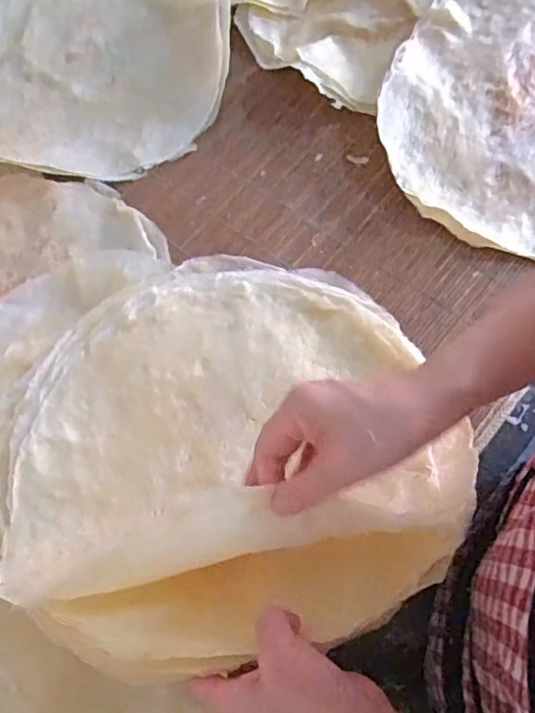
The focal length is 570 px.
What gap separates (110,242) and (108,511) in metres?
0.278

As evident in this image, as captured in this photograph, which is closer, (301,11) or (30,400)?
(30,400)

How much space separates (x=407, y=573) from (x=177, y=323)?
11.68 inches

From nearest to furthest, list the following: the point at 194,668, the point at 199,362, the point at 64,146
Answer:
the point at 194,668 → the point at 199,362 → the point at 64,146

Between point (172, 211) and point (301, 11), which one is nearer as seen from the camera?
point (172, 211)

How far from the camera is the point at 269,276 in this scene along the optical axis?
1.767 feet

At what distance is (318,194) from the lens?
1.927 feet

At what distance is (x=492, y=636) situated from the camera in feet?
1.060

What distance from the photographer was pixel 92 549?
433mm

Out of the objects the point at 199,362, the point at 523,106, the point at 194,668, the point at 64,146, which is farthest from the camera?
the point at 64,146

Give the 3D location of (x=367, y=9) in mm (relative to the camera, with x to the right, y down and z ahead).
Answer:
(114, -386, 657)

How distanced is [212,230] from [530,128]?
13.10 inches

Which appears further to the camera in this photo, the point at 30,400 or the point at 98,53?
the point at 98,53

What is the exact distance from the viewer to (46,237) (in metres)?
0.603

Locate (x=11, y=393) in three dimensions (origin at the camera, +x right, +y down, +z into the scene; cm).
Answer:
(-22.9, 3.4, 52.2)

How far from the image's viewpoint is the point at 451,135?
57.6 centimetres

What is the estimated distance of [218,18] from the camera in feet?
2.132

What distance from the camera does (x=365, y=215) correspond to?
1.883 ft

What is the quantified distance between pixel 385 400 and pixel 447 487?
0.447 ft

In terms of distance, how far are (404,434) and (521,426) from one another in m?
0.233

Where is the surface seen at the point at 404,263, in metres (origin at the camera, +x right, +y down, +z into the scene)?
(0.131, -0.087, 0.540)

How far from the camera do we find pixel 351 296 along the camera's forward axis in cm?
52.1

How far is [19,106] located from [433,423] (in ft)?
2.045
